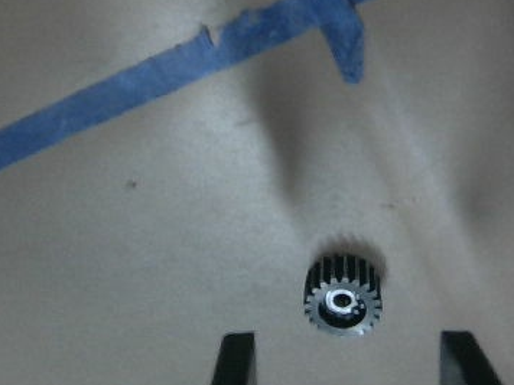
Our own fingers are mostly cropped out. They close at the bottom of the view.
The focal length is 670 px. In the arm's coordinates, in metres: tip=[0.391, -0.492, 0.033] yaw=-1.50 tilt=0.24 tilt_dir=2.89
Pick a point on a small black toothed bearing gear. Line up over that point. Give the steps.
Small black toothed bearing gear: at (344, 284)
Going straight down, the gripper lands at: (347, 302)
Offset right in the image: about -0.001 m
Offset up in the image: about 0.007 m
Image right, in the arm's axes = (cos(yaw), sin(yaw)) = (cos(-1.50), sin(-1.50)) = (0.071, -0.997)
Image up, in the arm's axes = (-sin(yaw), cos(yaw)) = (0.997, 0.071)
Move = offset right * image right + offset up * image up = -0.001 * (0.071, -0.997) + 0.007 * (0.997, 0.071) = (0.007, 0.001) m
Target = tip + move = (0.391, -0.492) + (0.007, 0.001) = (0.398, -0.491) m
Length of the move = sqrt(0.007^2 + 0.001^2) = 0.007 m
Already lined up (within 0.02 m)? 0.007 < 0.02, so yes
